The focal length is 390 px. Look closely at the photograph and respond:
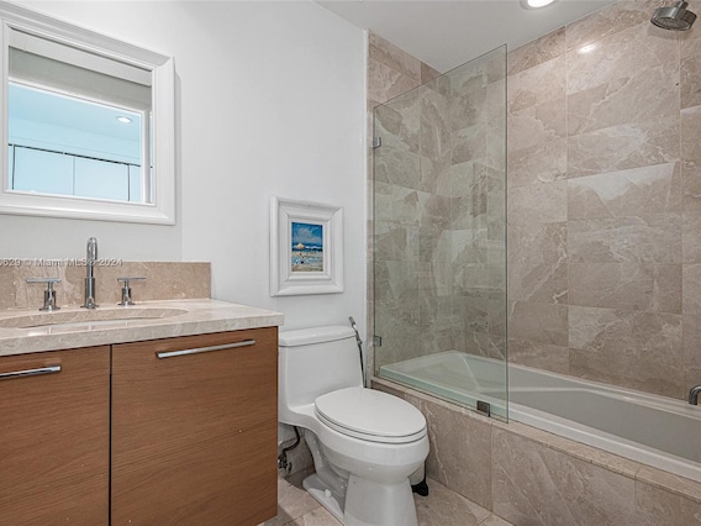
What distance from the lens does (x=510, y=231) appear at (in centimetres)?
236

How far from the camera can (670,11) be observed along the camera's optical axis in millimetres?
1487

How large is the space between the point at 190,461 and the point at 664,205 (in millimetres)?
2160

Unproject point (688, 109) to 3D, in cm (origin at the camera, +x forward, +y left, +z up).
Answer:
(170, -151, 69)

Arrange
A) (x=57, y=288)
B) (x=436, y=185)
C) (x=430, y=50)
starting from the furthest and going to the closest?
(x=430, y=50)
(x=436, y=185)
(x=57, y=288)

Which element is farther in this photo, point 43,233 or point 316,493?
point 316,493

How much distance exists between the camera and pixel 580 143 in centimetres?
205

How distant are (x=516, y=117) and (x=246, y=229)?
5.73ft

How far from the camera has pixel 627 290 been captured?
1.89 m

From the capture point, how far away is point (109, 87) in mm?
1457

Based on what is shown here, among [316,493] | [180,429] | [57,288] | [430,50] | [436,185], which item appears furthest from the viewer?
[430,50]

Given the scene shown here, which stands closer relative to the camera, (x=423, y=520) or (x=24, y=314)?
(x=24, y=314)

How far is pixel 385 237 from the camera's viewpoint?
7.21 ft

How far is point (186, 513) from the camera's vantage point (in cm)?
102

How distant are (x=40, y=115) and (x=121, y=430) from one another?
1096 millimetres

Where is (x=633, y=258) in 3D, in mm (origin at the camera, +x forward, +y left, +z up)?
(1862, -1380, 21)

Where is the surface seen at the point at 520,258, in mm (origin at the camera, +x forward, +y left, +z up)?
(2303, -1017, 26)

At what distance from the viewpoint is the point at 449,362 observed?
6.20 feet

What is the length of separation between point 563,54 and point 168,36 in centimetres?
200

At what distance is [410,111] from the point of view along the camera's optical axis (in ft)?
6.92

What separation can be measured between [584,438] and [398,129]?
66.0 inches

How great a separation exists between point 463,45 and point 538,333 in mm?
1778

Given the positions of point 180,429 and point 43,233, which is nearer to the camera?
point 180,429
